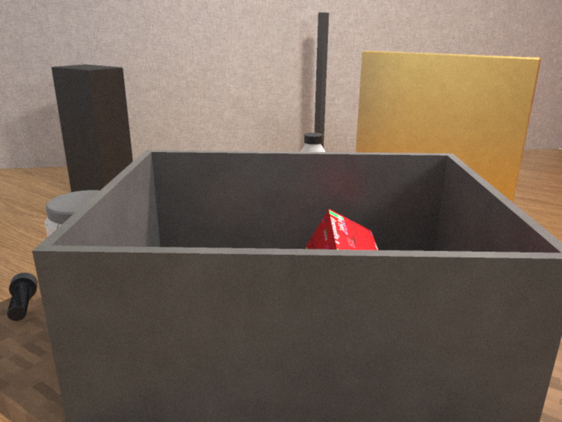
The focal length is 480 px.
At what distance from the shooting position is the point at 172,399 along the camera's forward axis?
15.89 inches

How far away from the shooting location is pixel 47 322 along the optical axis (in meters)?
0.378

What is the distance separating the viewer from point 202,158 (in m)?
0.628

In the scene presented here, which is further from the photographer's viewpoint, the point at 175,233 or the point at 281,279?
the point at 175,233

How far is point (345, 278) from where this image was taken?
0.359 m

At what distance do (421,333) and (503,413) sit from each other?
10.9 centimetres

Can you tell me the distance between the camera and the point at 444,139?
212.6 centimetres

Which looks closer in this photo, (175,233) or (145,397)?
(145,397)

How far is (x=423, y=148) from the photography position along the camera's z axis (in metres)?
2.188

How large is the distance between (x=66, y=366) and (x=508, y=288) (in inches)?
13.83

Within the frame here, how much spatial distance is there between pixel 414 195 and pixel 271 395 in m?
0.349

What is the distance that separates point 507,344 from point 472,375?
0.037m

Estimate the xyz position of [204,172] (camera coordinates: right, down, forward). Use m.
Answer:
(-0.101, -0.050, 0.635)

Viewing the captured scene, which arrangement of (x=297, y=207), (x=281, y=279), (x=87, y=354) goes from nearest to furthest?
(x=281, y=279) → (x=87, y=354) → (x=297, y=207)

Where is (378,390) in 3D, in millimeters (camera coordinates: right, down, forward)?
(80, 147, 396)

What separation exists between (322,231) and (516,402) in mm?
267

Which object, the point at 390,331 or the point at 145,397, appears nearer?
the point at 390,331

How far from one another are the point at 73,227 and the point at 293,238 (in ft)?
1.072

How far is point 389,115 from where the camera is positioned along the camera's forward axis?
2231mm

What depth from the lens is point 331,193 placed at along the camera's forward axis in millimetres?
642

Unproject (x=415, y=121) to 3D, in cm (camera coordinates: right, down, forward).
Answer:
(60.4, -40.2, 217.2)

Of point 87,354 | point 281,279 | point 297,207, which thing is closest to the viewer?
point 281,279

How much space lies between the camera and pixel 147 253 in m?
0.354
